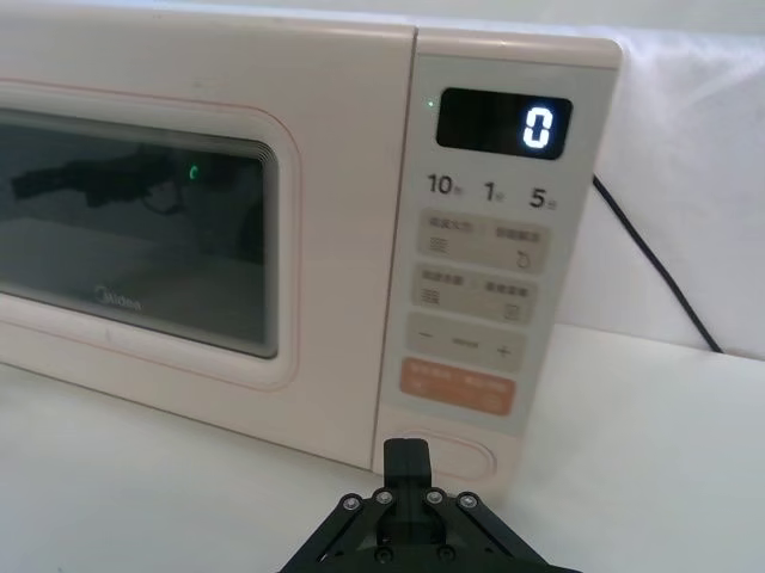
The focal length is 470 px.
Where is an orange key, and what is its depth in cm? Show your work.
Position in the image: (461, 387)
Edge pixels: (401, 374), (512, 399)
Span in pixels = sqrt((512 - 401)^2 + (399 - 374)^2) = 114 px
Actual span: about 6.2 cm
Depth = focal length * actual span / span in pixels = 470 * 6.2 / 114 = 25.6 cm
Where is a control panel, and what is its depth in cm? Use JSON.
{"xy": [473, 456], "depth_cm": 27.8}
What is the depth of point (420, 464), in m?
0.15
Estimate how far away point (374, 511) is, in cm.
13.8
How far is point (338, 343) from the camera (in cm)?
27.0
